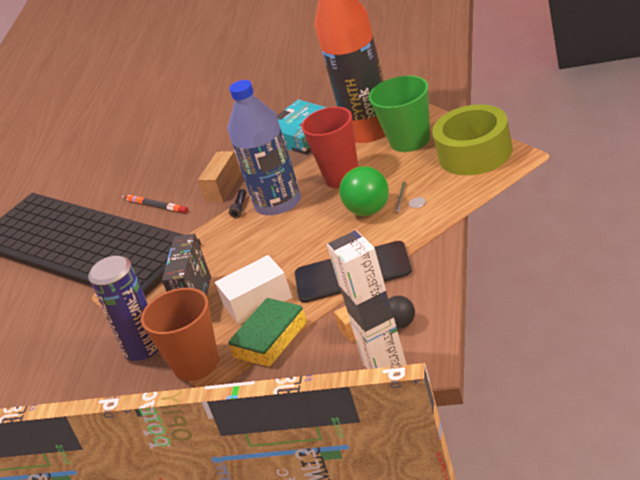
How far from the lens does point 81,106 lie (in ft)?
7.18

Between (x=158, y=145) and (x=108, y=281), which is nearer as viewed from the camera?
(x=108, y=281)

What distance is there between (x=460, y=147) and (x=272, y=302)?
13.67 inches

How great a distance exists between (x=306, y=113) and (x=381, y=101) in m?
0.14

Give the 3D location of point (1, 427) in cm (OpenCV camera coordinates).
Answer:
(-30.8, 18.1, 123.0)

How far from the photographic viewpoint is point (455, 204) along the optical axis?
1.69 meters

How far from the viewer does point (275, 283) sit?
159.3 cm

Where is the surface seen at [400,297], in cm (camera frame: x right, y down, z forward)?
(9.5, 6.8, 150.2)

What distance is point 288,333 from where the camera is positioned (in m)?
1.54

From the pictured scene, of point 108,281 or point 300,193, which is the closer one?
point 108,281

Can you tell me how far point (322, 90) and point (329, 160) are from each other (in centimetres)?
30.1

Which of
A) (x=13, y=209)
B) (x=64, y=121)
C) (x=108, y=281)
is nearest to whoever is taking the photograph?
(x=108, y=281)

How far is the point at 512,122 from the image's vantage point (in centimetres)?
349.3

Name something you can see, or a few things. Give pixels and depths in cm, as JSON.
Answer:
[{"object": "ball", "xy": [364, 191], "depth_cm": 167.2}, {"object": "box", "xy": [186, 265], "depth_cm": 159.6}]

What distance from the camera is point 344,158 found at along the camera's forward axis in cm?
175.5

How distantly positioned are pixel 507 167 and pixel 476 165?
43mm

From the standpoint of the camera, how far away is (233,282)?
1601mm

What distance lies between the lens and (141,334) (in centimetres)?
155.9
